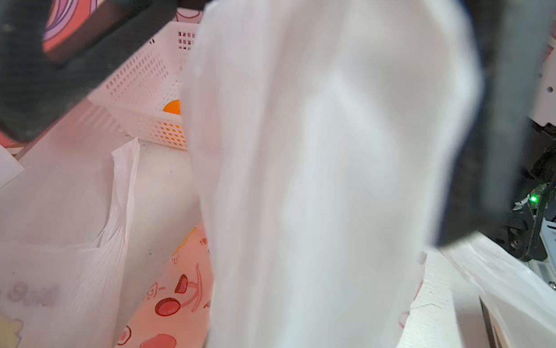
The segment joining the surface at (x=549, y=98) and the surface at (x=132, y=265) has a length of 50.6 cm.
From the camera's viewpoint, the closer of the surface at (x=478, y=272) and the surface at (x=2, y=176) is the surface at (x=478, y=272).
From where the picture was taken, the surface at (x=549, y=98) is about 35.6 cm away.
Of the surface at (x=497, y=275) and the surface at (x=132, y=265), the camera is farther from the surface at (x=132, y=265).
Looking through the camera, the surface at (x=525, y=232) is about 45.2 cm away.
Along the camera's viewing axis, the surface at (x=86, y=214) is 41.2 cm out.
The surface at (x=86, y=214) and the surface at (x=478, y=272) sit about 45.0 cm from each other.
